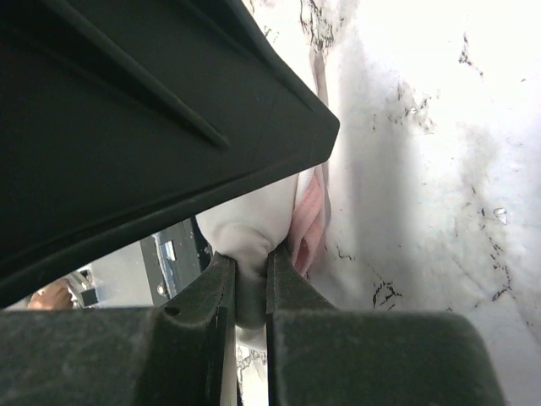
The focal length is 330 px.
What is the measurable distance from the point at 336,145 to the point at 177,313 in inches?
2.98

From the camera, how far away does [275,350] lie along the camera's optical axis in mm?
32

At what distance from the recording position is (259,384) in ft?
0.213

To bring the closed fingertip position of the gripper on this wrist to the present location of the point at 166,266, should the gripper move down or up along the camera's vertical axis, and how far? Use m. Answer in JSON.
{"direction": "down", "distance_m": 0.033}

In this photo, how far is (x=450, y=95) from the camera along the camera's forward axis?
84mm

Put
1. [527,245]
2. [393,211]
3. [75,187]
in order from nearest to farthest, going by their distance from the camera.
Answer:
[75,187] < [527,245] < [393,211]

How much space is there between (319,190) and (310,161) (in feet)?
0.137

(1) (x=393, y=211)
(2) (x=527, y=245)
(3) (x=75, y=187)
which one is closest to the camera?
(3) (x=75, y=187)

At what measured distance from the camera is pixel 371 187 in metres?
0.108

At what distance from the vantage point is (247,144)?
0.224 ft

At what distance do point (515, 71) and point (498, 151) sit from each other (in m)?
0.018

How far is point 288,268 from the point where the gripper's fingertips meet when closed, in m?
0.044

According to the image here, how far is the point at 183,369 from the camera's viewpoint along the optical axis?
0.041 meters

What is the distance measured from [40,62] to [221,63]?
29 mm

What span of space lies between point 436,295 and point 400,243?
0.018 metres

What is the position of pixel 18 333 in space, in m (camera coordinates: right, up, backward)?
(-0.025, -0.013, -0.033)

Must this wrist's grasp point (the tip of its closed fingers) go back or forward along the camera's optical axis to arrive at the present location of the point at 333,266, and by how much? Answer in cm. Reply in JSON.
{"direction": "back", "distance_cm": 2.1}

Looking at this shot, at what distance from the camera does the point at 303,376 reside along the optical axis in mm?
30

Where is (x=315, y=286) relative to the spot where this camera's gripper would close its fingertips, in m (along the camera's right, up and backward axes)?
(0.024, -0.014, 0.010)

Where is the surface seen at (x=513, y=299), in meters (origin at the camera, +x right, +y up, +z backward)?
(0.060, -0.024, -0.081)

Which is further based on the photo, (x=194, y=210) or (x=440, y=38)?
(x=440, y=38)

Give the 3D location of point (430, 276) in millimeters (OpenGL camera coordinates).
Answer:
(47, -21, -97)

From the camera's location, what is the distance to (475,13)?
7.6cm

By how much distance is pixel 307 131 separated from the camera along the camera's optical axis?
7.8 cm

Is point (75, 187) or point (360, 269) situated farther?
point (360, 269)

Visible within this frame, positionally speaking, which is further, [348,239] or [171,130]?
[348,239]
